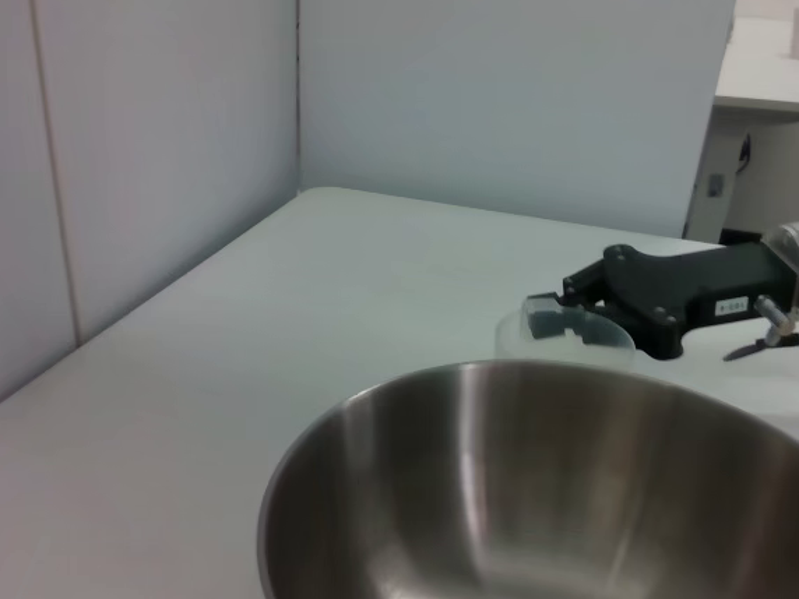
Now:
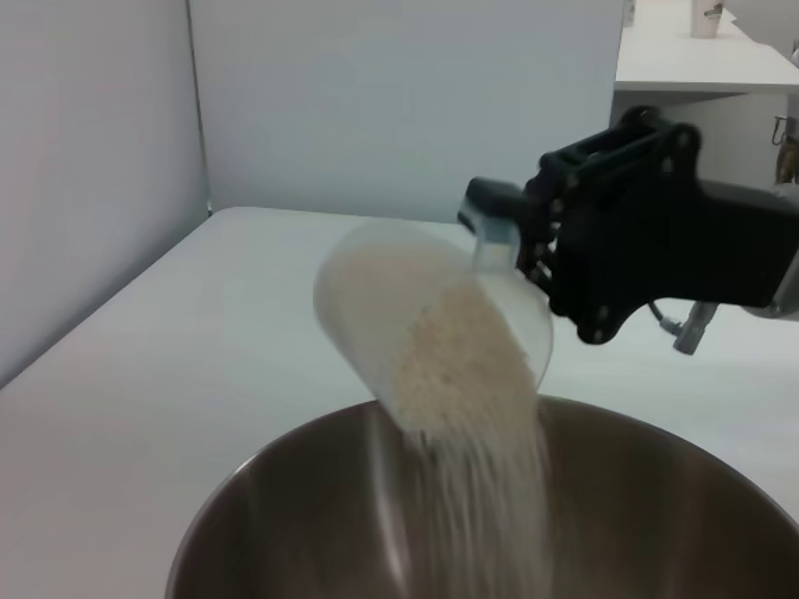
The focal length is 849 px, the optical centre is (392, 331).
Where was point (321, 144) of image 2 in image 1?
[417, 129]
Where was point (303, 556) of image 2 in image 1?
[389, 501]
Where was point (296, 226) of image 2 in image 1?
[385, 207]
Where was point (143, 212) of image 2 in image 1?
[242, 181]
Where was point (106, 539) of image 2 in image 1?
[198, 473]
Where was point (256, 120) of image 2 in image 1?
[355, 102]
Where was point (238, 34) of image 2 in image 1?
[347, 16]
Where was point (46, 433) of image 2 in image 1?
[145, 374]
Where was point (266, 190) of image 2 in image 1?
[358, 171]
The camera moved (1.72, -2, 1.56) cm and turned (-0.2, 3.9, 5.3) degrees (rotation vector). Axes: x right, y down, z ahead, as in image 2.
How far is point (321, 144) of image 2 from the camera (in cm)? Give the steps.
In image 1: (417, 129)
Lens distortion: small
Without the rotation = (417, 129) rotated by (0.2, -3.9, -5.3) degrees = (340, 127)
Disparity in x = 340 - 321 = 19 px
Pixels from centre = 340 - 392 = -52 px
Depth = (focal length · move right - pixels from centre · move ahead) / disparity = (849 · 1.72 - (-52) · 1.56) / 19 = (1460.28 - (-81.12)) / 19 = 1541.4 / 19 = 81.1 cm
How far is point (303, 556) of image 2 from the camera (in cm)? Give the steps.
In image 1: (389, 501)
Lens distortion: small
Without the rotation = (389, 501) rotated by (0.2, -3.9, -5.3) degrees = (347, 500)
Disparity in y = 500 - 556 = -56 px
Pixels from centre = 500 - 331 = 169 px
Depth = (focal length · move down - pixels from centre · move ahead) / disparity = (849 · (-2) - 169 · 1.56) / (-56) = (-1698 - 263.64) / (-56) = -1961.64 / (-56) = 35.0 cm
